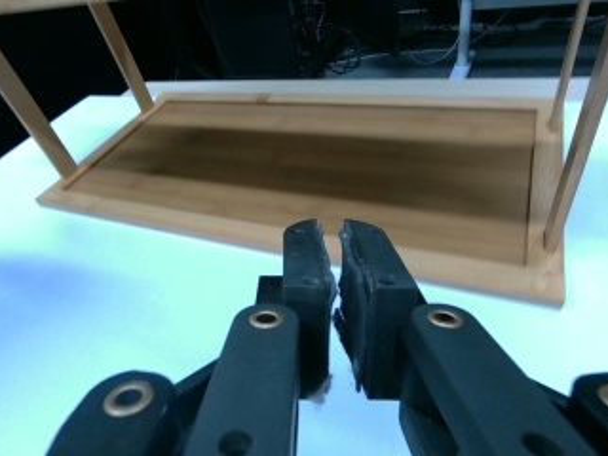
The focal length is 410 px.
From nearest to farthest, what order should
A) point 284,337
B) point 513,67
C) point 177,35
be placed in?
point 284,337 < point 177,35 < point 513,67

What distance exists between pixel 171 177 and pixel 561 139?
0.341m

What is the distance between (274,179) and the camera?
14.52 inches

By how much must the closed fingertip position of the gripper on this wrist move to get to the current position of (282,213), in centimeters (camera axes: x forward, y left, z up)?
(22.0, 2.4, 1.8)

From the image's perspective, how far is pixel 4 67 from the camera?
14.16 inches

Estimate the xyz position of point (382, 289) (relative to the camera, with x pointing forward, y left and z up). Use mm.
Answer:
(75, -14, -11)

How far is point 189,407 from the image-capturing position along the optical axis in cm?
6.3

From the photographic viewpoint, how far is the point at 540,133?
34.1 cm

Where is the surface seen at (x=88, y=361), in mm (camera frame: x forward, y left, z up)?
(269, 143, -89)

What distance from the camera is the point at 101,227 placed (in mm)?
373

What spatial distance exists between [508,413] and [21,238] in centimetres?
44.4

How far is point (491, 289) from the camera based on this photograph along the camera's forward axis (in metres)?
0.246

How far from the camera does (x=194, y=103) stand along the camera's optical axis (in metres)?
0.510

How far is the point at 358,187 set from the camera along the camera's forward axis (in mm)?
339

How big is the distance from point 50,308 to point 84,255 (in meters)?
0.054

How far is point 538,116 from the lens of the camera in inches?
14.10

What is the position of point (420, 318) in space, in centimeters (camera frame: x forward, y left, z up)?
(7.1, -2.0, -1.6)

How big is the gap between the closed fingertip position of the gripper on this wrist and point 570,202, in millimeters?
182

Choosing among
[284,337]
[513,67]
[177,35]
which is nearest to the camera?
[284,337]

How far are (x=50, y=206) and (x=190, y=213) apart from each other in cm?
17.3

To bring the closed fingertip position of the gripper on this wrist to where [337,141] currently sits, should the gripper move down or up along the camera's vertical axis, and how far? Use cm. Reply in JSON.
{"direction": "up", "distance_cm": 8.9}

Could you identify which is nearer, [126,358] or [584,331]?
[584,331]

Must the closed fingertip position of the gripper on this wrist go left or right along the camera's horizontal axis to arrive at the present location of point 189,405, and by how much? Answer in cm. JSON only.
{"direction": "left", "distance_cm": 2.4}

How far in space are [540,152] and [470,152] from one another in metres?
0.051

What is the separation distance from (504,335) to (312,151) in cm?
23.0

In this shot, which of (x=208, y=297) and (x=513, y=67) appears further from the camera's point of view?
(x=513, y=67)

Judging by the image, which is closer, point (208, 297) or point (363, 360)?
point (363, 360)
